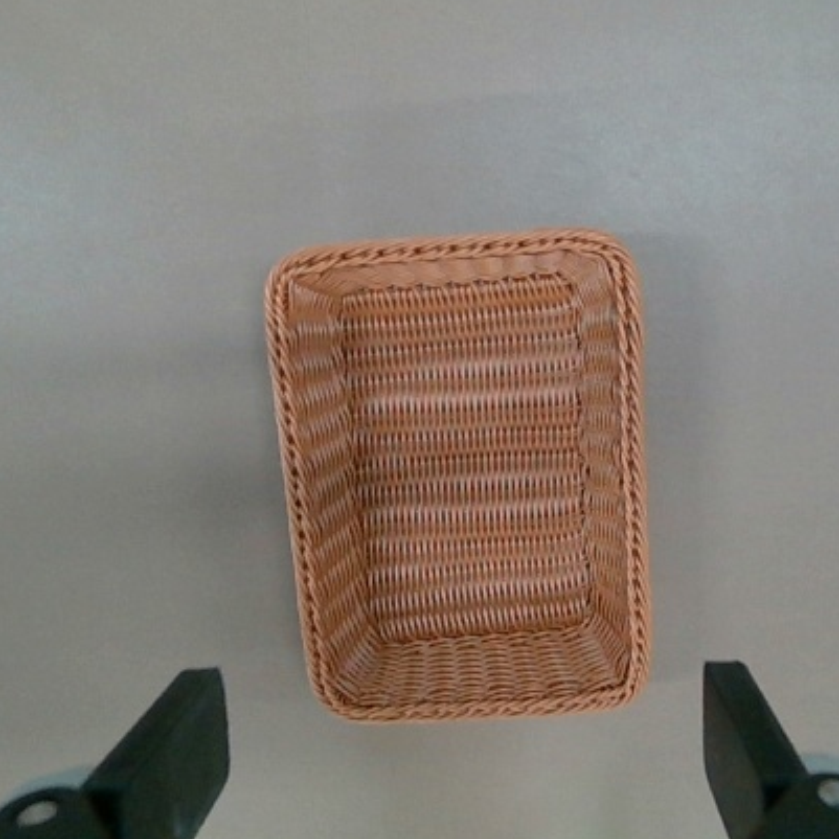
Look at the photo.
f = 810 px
I can touch the basket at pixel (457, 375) with my fingertips by moving three centimetres to the left, two centimetres up and forty-three centimetres forward.
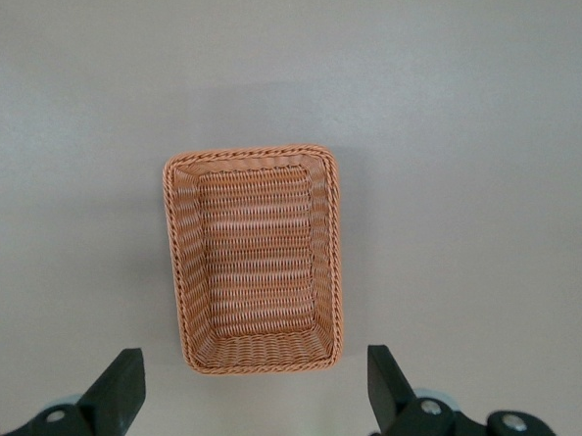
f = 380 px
I can touch the basket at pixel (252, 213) with my fingertips by moving three centimetres to the left, one centimetre up and forty-three centimetres forward.
